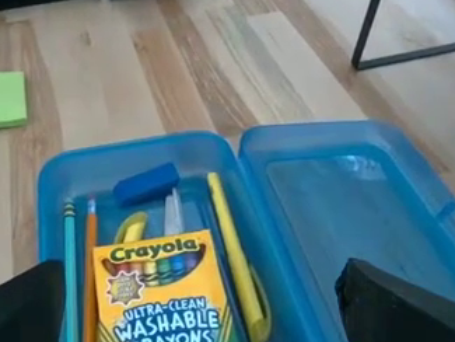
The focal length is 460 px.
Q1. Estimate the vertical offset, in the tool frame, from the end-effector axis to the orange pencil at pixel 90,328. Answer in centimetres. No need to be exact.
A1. down by 11

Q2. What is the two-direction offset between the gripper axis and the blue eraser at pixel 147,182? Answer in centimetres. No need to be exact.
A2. left by 2; down by 5

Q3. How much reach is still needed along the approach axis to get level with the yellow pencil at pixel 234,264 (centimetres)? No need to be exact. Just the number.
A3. 17

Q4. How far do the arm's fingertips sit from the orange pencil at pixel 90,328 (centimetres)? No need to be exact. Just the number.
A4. 17

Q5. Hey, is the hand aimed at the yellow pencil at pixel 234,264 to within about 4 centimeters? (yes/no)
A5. No.

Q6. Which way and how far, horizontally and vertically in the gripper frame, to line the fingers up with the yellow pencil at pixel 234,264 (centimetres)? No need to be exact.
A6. right by 4; down by 9

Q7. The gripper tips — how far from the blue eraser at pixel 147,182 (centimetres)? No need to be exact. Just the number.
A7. 24

